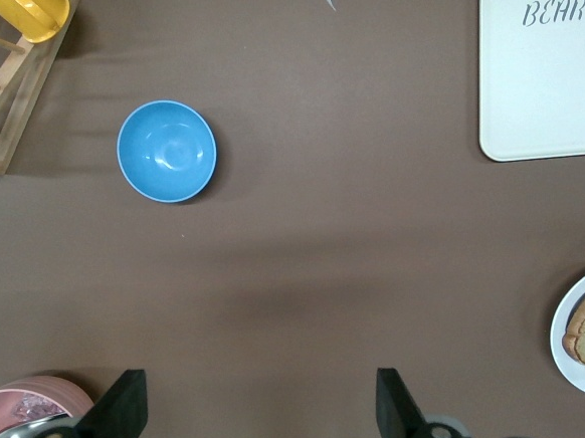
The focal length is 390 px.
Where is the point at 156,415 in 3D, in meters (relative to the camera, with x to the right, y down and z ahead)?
(-0.229, 0.331, 0.638)

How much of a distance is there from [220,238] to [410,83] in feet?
1.158

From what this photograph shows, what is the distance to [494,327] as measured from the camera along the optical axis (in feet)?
1.973

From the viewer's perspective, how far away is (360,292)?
1.959 feet

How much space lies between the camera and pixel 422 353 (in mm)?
610

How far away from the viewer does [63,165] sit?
57.7cm

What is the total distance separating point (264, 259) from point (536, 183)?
41.3 cm

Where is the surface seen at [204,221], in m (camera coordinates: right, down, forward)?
(-0.133, 0.004, 0.586)

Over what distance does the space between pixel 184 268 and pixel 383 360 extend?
0.345 m

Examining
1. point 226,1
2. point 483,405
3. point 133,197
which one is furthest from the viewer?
point 483,405

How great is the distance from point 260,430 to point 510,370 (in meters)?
0.416

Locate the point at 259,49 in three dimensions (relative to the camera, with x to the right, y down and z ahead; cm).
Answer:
(-4.6, -23.6, 54.6)

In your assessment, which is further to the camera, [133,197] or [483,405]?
[483,405]

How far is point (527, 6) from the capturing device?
1.738 ft

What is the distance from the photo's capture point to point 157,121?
0.537 m

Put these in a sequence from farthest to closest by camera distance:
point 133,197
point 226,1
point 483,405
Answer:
point 483,405 > point 133,197 > point 226,1

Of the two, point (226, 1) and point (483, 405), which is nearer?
point (226, 1)

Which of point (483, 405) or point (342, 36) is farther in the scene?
point (483, 405)

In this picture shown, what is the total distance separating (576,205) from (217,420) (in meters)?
0.651

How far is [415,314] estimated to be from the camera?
1.971 feet

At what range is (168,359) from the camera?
622mm

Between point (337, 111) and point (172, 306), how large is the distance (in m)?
0.390

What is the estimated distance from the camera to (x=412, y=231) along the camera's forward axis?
22.87 inches
